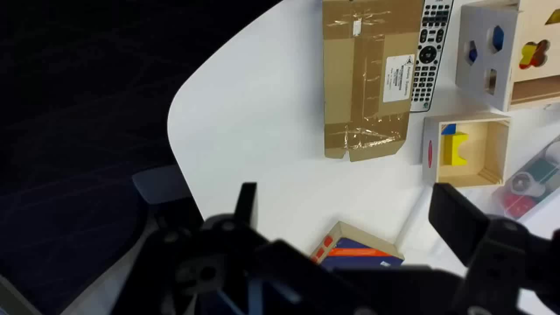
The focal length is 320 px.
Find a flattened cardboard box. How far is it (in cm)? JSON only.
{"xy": [370, 87], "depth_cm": 53.8}
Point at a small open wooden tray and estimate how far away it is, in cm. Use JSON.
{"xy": [467, 180], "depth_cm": 64.2}
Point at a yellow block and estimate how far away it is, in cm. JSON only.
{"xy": [455, 149], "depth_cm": 61.7}
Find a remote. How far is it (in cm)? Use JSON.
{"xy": [431, 57], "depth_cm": 55.8}
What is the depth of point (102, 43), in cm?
131.5
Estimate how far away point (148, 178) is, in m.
1.353
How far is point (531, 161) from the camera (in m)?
0.687
